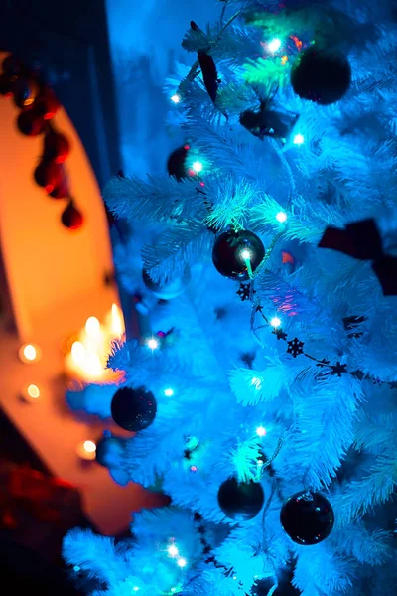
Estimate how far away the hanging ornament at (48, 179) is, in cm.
150.9
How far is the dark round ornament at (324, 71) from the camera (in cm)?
64.7
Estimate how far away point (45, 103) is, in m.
1.465
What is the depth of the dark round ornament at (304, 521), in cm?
71.0
